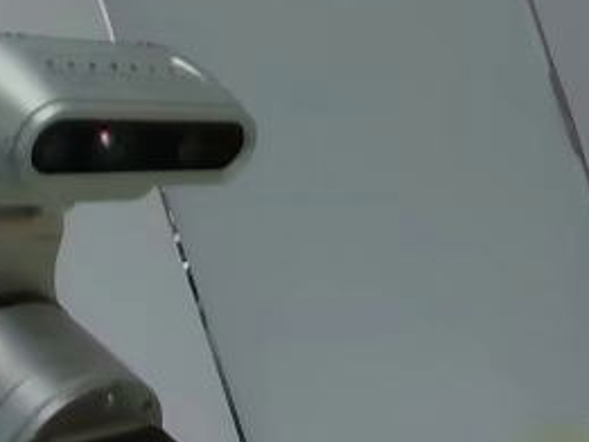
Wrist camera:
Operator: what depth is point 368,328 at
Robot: 889 mm.
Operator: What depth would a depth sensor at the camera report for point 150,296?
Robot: 1015 mm.
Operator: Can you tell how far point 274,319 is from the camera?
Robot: 968 mm.
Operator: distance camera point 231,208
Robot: 966 mm.
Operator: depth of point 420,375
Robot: 864 mm.
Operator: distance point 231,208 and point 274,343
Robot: 101 mm.
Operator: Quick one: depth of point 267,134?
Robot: 908 mm.
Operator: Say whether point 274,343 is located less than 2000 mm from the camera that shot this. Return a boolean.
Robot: True
